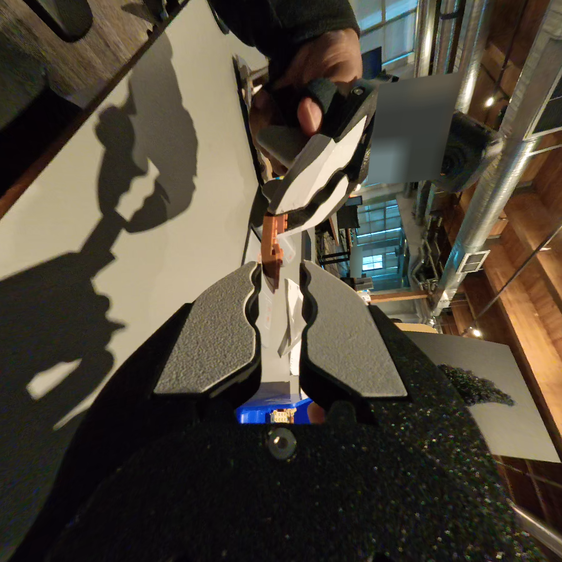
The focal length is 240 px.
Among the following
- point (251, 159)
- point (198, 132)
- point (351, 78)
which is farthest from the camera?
point (251, 159)

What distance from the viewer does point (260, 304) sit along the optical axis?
424mm

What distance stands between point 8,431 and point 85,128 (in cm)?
20.7

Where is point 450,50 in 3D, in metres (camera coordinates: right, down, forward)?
(2.963, -4.025, 4.112)

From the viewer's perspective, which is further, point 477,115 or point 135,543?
point 477,115

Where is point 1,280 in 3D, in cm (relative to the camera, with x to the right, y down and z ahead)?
(-15.5, 0.0, 13.1)

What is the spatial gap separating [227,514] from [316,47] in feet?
0.902

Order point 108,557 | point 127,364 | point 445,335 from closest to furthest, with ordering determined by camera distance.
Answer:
point 108,557
point 127,364
point 445,335

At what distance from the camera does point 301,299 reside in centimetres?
62.9

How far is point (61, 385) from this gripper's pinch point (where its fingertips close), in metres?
0.158

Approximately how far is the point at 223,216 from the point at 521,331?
5226 mm

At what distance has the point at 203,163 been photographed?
1.069 ft

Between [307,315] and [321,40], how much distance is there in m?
0.228

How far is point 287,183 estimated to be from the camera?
0.463 ft

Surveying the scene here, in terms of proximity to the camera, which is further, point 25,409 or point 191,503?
point 25,409

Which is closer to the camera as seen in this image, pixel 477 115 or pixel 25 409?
pixel 25 409

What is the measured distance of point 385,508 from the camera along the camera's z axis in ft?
0.136

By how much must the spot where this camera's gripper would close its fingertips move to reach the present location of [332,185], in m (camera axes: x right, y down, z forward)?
(0.040, -0.065, 0.041)

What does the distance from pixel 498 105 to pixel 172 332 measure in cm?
562.0

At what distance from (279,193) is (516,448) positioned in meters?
0.815

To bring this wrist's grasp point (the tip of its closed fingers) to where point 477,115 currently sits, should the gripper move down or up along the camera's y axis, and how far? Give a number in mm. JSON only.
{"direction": "up", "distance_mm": 2902}

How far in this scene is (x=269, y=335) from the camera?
1.480 feet

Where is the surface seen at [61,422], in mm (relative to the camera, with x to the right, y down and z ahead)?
(-136, 88, 146)

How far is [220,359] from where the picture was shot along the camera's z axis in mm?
72

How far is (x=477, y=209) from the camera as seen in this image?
135.04 inches

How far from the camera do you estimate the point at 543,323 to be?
3.650 m

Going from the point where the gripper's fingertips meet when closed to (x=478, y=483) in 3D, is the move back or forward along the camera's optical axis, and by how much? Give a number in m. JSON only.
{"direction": "back", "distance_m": 0.096}
